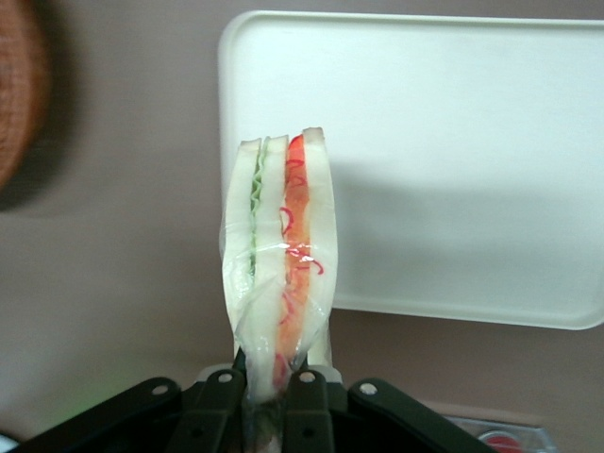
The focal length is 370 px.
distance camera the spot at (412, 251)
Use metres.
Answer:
approx. 0.355 m
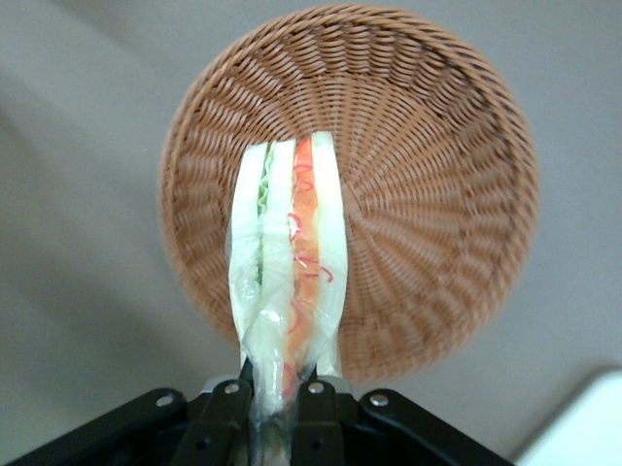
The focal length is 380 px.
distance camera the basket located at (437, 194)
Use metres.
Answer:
approx. 0.320 m
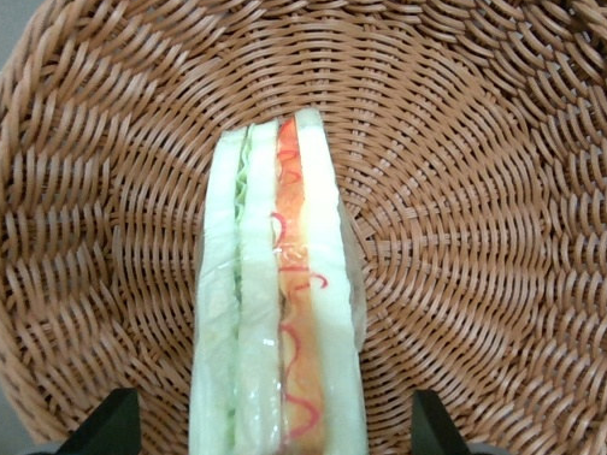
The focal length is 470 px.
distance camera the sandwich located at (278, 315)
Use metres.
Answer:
approx. 0.137 m
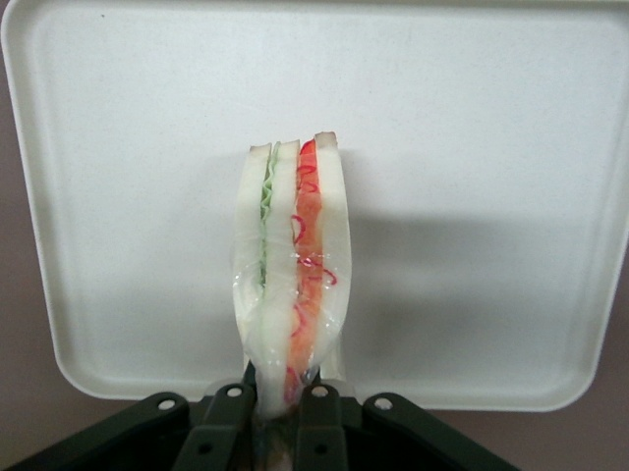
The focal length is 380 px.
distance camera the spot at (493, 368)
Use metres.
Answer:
approx. 0.276 m
